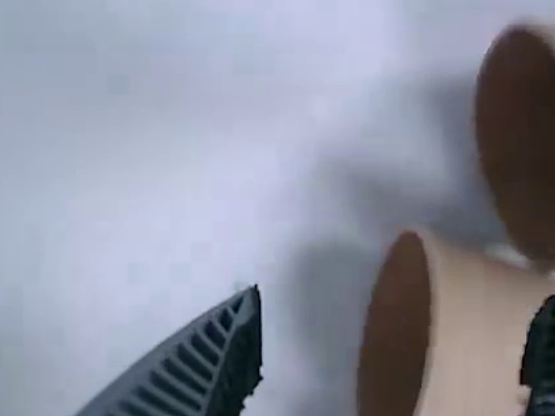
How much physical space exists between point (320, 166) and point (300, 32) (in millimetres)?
55

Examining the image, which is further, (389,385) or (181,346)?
(389,385)

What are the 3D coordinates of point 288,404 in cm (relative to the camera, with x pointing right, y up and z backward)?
(0.4, -7.5, -22.8)

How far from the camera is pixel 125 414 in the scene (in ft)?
0.31

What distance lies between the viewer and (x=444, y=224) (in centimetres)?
22.9

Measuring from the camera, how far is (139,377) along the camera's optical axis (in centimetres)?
10.1

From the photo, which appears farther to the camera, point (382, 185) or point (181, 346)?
point (382, 185)

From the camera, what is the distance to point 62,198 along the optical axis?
23.6cm

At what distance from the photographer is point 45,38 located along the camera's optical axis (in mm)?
240

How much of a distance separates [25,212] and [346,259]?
12.8 cm

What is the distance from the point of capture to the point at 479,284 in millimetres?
170

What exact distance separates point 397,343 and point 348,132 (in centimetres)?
8.2

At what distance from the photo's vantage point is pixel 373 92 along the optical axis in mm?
233

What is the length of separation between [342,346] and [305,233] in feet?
0.15

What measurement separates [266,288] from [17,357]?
0.10 metres

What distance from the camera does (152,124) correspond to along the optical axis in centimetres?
23.6

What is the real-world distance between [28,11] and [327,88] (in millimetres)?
124

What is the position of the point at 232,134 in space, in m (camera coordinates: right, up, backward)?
(-0.018, 0.029, -0.235)

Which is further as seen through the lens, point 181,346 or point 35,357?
point 35,357

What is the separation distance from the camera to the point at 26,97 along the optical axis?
23.9 cm

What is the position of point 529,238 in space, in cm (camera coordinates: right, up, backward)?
(8.9, -1.1, -20.7)
